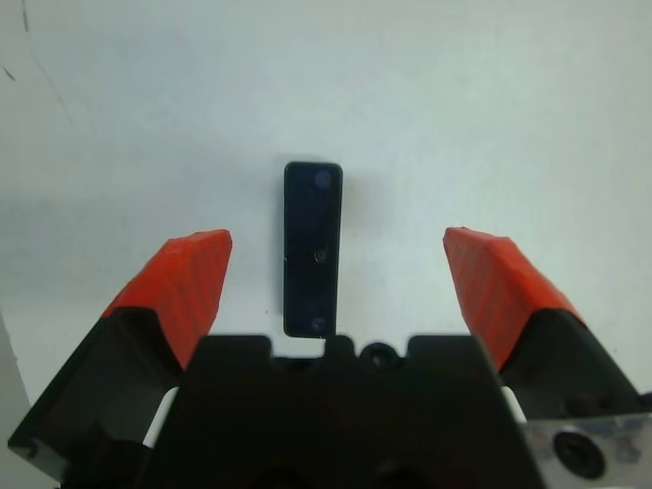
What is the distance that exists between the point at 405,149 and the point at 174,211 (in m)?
0.121

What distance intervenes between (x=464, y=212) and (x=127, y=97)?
174mm

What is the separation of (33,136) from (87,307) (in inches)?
3.73

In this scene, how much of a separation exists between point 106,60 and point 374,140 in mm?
134

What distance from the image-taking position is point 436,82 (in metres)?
0.138

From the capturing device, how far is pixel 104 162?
6.07 inches

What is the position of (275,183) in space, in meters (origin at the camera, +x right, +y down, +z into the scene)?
(-0.030, -0.040, 0.152)

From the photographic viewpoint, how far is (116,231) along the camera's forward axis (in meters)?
0.162

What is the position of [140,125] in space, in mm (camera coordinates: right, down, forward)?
(-97, -68, 149)

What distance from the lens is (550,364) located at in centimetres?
7.1

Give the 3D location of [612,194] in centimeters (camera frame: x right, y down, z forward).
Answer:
(13.4, -3.4, 14.5)

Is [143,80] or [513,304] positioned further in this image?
[143,80]

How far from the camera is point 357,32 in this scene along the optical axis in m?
0.135

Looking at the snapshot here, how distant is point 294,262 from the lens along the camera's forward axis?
152 millimetres

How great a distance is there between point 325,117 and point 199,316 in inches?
4.18

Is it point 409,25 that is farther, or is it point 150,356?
point 409,25

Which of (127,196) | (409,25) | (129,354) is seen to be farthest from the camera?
(127,196)

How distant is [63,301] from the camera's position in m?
0.174

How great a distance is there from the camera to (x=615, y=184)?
0.144 m

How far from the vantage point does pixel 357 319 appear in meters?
0.167

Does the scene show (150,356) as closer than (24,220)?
Yes

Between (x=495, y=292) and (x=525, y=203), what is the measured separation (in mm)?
85

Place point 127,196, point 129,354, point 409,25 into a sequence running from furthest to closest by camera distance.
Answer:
point 127,196 > point 409,25 > point 129,354
